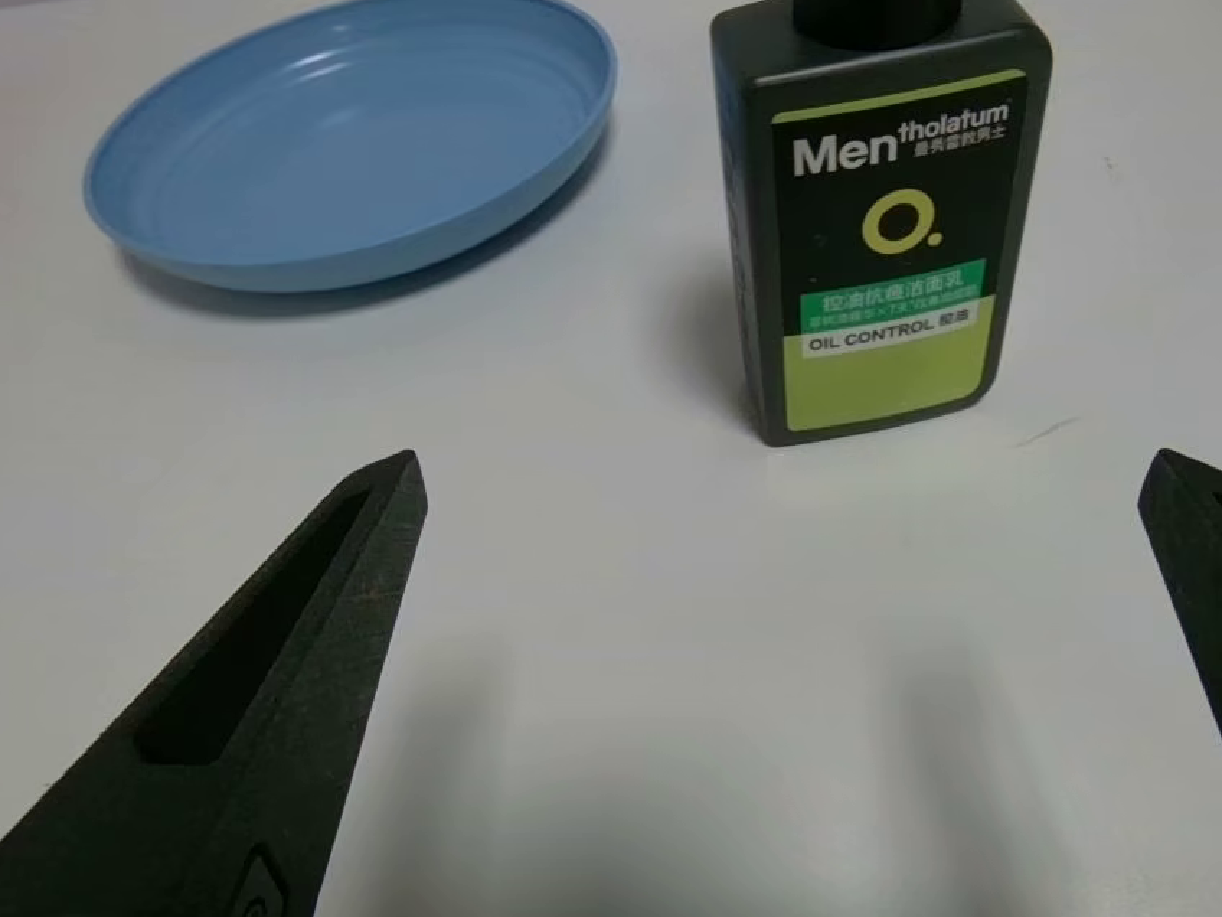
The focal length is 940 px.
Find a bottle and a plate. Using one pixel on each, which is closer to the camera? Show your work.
Bottle: at (881, 87), depth ≈ 17.7 cm
Plate: at (368, 134), depth ≈ 38.1 cm
Depths: 17.7 < 38.1
Answer: bottle
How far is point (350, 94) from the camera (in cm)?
40.4
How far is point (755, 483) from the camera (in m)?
0.246
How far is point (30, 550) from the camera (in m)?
0.262
